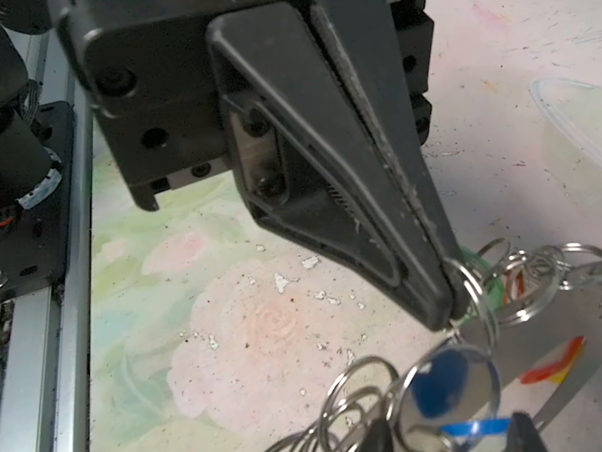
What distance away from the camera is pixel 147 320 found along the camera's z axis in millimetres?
369

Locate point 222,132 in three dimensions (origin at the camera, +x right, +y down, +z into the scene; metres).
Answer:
(-0.018, -0.022, 0.127)

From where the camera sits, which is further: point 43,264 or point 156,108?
point 43,264

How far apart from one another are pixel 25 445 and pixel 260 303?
0.140 m

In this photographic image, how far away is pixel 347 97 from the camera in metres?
0.099

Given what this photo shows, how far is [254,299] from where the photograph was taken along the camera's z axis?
1.176ft

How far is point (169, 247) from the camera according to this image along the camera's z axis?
40.1 cm

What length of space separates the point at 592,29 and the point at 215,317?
49.6 cm

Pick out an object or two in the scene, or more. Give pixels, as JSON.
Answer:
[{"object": "blue-tagged small metal key", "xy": [441, 387]}, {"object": "silvery ring-strung metal keyring", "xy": [558, 266]}]

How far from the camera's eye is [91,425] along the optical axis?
347mm

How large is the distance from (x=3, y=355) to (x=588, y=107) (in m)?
0.500

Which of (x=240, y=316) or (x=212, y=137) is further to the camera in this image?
(x=240, y=316)

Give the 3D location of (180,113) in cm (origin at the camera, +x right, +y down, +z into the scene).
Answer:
(-2.6, -2.5, 11.9)

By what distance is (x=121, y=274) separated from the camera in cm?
39.5

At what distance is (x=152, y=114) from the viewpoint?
116 millimetres

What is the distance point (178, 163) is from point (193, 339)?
0.239m

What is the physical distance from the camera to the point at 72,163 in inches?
18.75

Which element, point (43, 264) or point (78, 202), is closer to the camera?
point (43, 264)
